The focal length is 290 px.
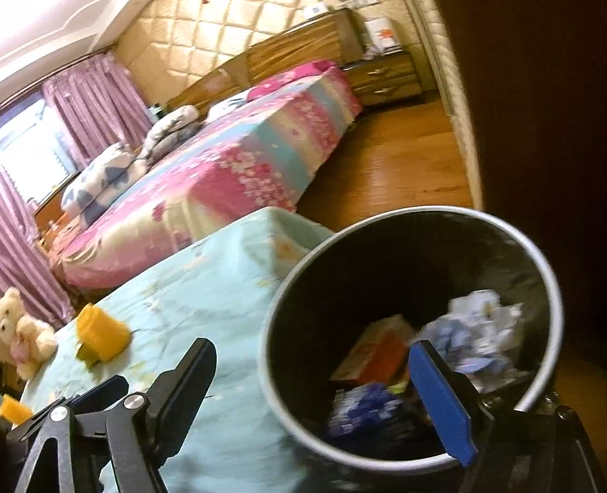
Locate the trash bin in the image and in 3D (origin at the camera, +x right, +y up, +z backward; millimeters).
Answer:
(546, 270), at (146, -12, -132)

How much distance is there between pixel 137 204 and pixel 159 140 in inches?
46.82

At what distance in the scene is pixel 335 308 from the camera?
23.8 centimetres

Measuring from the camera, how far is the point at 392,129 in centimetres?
155.5

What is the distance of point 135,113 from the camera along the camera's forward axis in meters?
2.627

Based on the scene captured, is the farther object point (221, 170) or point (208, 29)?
point (208, 29)

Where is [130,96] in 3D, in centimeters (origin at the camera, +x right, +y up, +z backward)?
(-191.9, 170.7, -254.7)

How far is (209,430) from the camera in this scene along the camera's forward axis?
0.604ft

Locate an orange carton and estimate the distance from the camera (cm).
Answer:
(380, 351), 23.0 cm

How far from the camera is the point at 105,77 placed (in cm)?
224.4

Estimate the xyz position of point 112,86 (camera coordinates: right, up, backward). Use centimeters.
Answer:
(-208.0, 179.3, -234.5)

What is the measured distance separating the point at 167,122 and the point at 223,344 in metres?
2.090

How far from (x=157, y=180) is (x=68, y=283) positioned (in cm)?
114.7

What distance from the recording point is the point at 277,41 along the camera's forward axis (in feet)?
6.300

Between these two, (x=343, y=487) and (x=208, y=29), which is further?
(x=208, y=29)

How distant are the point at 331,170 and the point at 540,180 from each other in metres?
1.261

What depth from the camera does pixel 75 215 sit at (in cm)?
144.4

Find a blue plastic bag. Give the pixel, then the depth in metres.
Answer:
(366,408), 0.159 metres

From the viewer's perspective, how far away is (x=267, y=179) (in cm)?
95.0

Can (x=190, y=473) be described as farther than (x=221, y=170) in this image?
No
